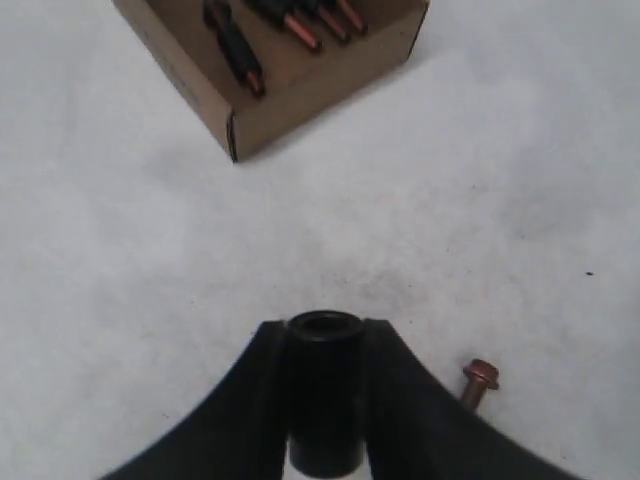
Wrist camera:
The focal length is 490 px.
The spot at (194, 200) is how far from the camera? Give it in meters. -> It's roughly 0.296m from the lens.
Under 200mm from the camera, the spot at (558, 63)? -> No.
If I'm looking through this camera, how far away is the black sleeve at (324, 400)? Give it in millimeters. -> Around 102mm.
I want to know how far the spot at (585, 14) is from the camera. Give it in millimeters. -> Its depth is about 369mm.
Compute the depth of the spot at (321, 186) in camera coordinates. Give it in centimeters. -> The depth is 30.7cm.
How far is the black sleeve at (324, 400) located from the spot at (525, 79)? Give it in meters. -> Roughly 0.312m in a straight line.
